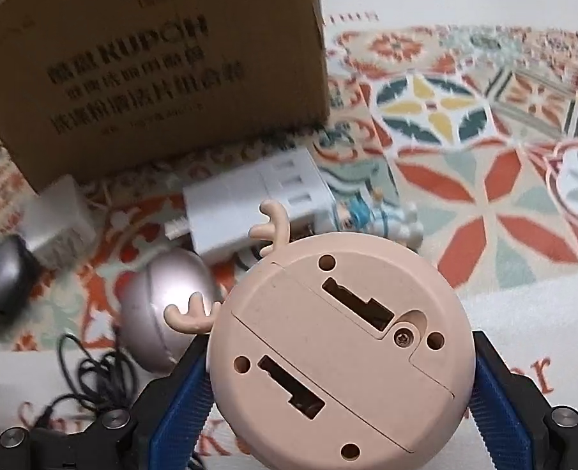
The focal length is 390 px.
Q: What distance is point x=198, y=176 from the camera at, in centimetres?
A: 24.7 centimetres from the camera.
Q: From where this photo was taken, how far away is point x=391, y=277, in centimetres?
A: Estimated at 9.6 centimetres.
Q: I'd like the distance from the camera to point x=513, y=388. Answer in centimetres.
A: Approximately 7.8 centimetres.
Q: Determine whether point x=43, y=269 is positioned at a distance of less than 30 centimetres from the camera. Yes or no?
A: Yes.
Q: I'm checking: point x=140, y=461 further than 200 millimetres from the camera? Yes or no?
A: No.
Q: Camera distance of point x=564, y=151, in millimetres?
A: 212 millimetres or so.
